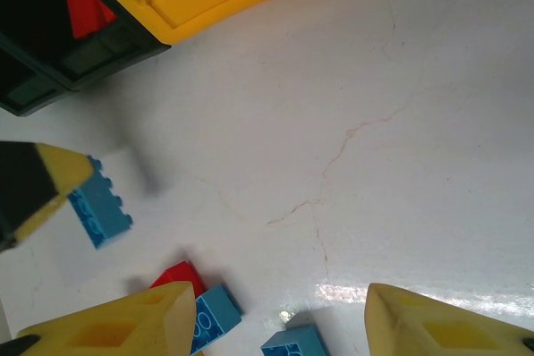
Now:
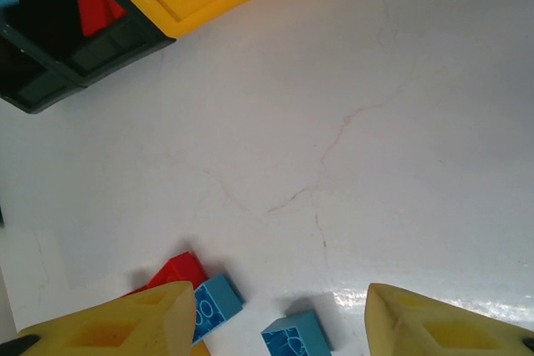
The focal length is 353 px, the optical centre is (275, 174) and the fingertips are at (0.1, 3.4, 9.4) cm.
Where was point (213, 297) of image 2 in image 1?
[211, 309]
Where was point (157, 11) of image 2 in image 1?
[151, 17]
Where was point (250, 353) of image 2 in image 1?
out of view
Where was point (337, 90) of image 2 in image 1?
[340, 103]
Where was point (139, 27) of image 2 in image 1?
[131, 32]
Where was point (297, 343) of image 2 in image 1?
out of view
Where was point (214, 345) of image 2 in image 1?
out of view
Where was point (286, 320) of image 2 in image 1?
[287, 334]
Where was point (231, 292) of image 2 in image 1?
[229, 304]
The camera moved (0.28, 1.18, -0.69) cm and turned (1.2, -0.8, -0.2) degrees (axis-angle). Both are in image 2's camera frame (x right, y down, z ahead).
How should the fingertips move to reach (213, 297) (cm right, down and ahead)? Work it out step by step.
Match in image 1: (211, 309)
Lens distortion: small
Corrected for the turn = (211, 309) rotated by (-1.2, 0.8, 0.2) degrees = (215, 317)
Shift in y = 317 - 297 = 20 px
Pixels from centre = 317 - 174 = 143 px
Depth = (focal length · move down - pixels from centre · move ahead) / shift = (353 · 1.18 - 143 · (-0.69)) / 20 = (416.54 - (-98.67)) / 20 = 515.21 / 20 = 25.8 cm
Right of the camera = (x - centre x) · depth / focal length = (213 - 275) · 25.8 / 353 = -4.5 cm
Down from the camera = (y - centre y) · depth / focal length = (297 - 174) · 25.8 / 353 = 9.0 cm
From the fingertips = (right, down, depth) - fingertips = (-4.5, 9.0, 25.8) - (0.1, 3.4, 9.4) = (-4.6, 5.6, 16.4) cm
If I closed now, would that point be between the fingertips? no
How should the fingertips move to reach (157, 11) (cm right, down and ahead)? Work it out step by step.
Match in image 1: (151, 17)
Lens distortion: small
Corrected for the turn = (151, 17) rotated by (-1.2, 0.8, 0.2) degrees = (158, 26)
Shift in y = 26 - 11 = 15 px
Pixels from centre = 26 - 174 = -148 px
Depth = (focal length · move down - pixels from centre · move ahead) / shift = (353 · 1.18 - (-148) · (-0.69)) / 15 = (416.54 - 102.12) / 15 = 314.42 / 15 = 21.0 cm
Right of the camera = (x - centre x) · depth / focal length = (157 - 275) · 21.0 / 353 = -7.0 cm
Down from the camera = (y - centre y) · depth / focal length = (11 - 174) · 21.0 / 353 = -9.7 cm
From the fingertips = (right, down, depth) - fingertips = (-7.0, -9.7, 21.0) - (0.1, 3.4, 9.4) = (-7.1, -13.1, 11.6) cm
If I closed now, would that point be between the fingertips? no
